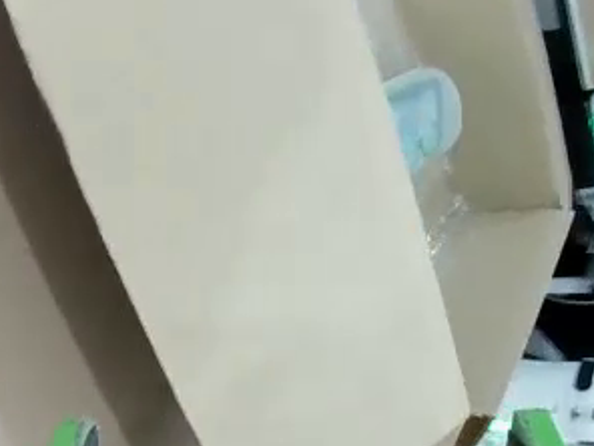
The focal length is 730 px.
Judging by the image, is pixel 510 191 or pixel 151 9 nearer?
pixel 151 9

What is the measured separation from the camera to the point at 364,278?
0.289m

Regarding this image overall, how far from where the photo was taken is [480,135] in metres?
0.547

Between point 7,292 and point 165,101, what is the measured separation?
9.1 centimetres

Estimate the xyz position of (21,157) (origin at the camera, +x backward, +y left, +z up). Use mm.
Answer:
(-258, 103, 24)

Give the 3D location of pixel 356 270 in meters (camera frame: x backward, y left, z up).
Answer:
(-0.287, -0.023, -0.019)

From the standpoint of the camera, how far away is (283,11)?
0.256 meters

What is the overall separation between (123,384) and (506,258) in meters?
0.295

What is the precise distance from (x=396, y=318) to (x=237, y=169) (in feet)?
0.324

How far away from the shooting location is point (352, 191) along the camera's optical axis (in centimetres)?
28.1

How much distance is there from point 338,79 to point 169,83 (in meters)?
0.069

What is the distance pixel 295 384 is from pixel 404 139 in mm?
210

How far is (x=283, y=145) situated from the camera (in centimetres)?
26.2

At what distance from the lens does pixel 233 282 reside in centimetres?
25.7

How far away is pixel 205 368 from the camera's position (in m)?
0.255

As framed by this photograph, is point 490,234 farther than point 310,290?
Yes

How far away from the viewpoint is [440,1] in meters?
0.515

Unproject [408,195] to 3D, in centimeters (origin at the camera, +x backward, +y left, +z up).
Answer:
(-29.8, -4.6, 1.1)

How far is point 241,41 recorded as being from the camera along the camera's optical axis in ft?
0.814

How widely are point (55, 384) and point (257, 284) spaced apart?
8.7cm

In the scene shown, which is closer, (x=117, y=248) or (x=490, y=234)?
(x=117, y=248)

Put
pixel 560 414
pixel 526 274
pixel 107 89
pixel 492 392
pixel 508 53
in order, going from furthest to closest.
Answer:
pixel 560 414
pixel 508 53
pixel 526 274
pixel 492 392
pixel 107 89

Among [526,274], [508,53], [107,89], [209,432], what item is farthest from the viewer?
[508,53]
